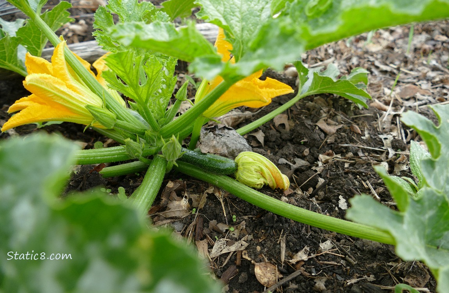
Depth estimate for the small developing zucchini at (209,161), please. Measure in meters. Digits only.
0.646
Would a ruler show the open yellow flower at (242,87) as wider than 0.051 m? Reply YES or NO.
YES
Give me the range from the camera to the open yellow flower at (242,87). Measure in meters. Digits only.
0.536
